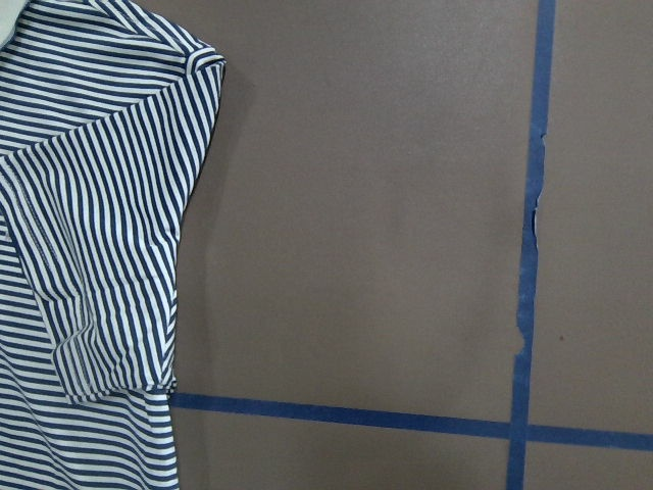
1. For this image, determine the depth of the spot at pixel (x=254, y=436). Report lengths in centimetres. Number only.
29.3
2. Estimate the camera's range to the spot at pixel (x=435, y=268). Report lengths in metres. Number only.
0.285
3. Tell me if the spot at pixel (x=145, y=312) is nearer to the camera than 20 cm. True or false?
False.
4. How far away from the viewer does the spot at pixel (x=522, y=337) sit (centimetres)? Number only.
28.0
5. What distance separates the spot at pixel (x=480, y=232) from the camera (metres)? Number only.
0.283
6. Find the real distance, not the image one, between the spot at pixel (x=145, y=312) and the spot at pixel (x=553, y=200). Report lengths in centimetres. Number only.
25.2
